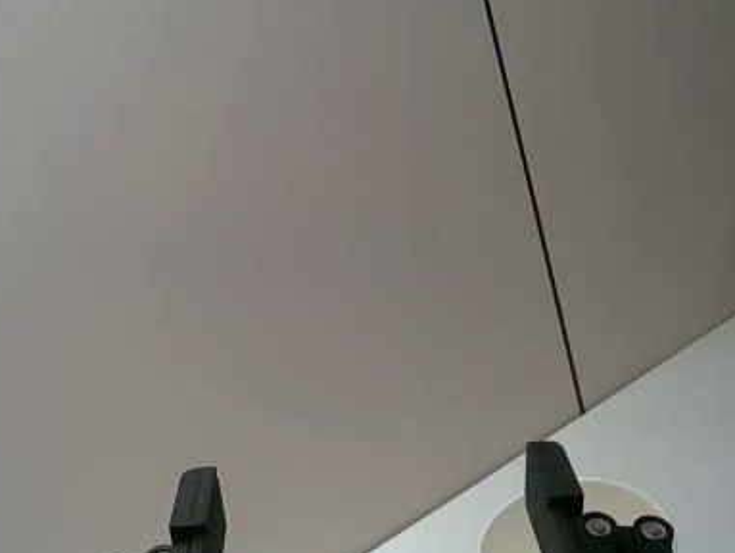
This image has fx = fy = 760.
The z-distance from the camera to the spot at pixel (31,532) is 43 cm.
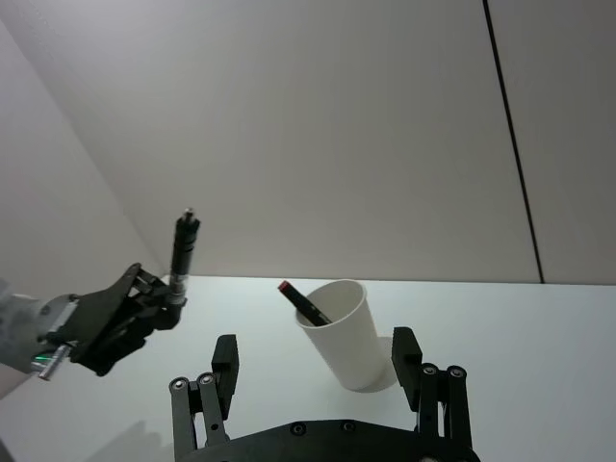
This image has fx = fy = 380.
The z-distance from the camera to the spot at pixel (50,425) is 71 cm.
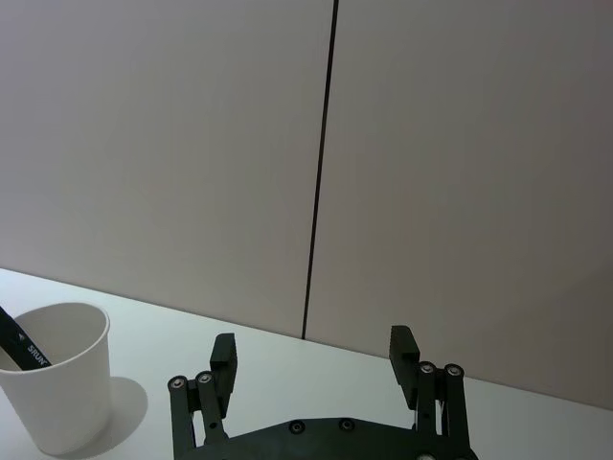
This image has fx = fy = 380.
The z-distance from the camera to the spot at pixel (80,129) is 45 cm.
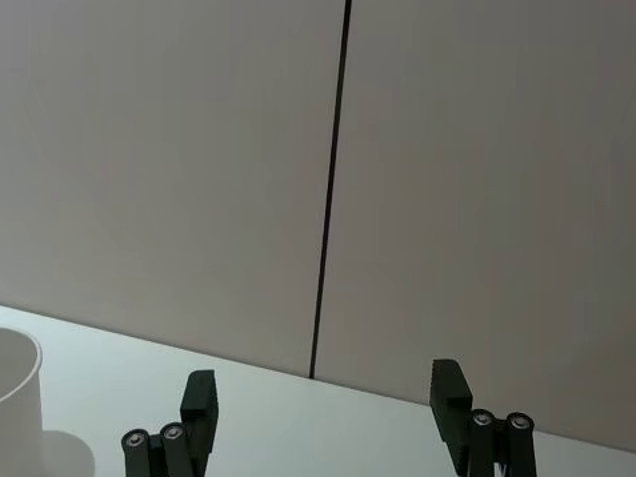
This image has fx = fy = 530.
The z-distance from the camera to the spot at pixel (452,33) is 34 cm.
